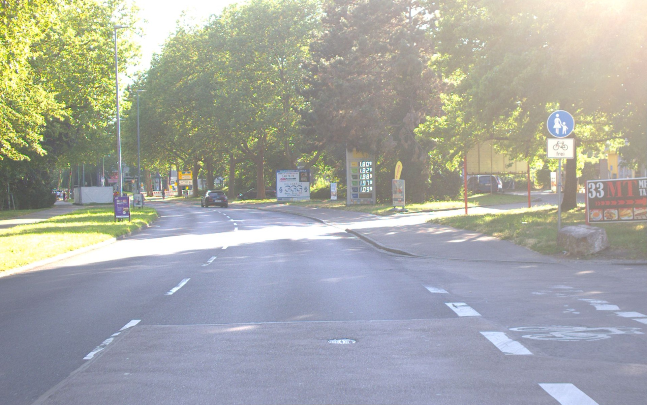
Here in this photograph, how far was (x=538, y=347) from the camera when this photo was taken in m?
10.8

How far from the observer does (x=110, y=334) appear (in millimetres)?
12288

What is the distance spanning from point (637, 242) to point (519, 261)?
2.55 m

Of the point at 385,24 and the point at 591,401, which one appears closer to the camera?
the point at 591,401

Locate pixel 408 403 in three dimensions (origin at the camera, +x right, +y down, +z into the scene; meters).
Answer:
(0.60, 1.41, 8.00)

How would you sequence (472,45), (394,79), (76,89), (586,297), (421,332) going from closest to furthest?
(421,332), (586,297), (472,45), (394,79), (76,89)

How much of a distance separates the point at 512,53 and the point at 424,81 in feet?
97.7

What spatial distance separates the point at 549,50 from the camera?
3508 centimetres

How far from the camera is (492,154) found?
45.9 m

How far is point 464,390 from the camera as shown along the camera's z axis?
8.61m

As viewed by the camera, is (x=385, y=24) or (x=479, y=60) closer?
(x=479, y=60)

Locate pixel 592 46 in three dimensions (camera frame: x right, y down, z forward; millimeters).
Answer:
(6780, -3758, 28860)

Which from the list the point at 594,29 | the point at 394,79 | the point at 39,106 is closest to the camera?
the point at 594,29

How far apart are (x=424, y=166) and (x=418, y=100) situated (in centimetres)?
372

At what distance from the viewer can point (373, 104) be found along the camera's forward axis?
231ft

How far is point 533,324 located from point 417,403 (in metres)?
4.63

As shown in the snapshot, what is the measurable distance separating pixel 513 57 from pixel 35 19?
596 inches

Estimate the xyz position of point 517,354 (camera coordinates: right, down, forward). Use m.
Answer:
(1.75, 1.38, 10.31)

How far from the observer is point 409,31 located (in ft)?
210

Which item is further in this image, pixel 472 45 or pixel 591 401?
pixel 472 45

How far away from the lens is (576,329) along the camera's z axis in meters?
12.2

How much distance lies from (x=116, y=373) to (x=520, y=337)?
4146mm

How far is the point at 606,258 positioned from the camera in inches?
903
